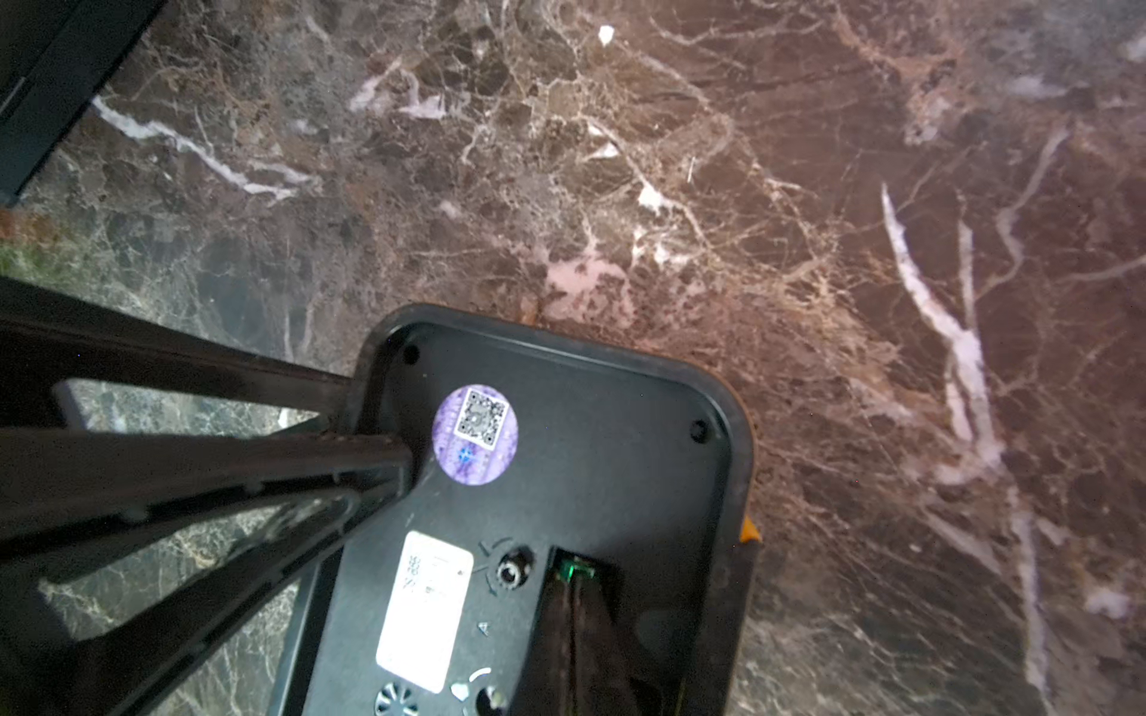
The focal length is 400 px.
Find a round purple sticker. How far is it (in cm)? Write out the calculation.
Position in the image: (475, 421)
Opposite edges: (432, 434), (518, 434)
Apparent span = 518 − 432 = 86 px
Physical span ≈ 2.2 cm
Distance from the camera = focal length × physical span ÷ apparent span = 400 × 2.2 ÷ 86 = 10.2 cm
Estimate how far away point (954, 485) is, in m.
0.110
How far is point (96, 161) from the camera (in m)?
0.191
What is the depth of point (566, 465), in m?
0.096
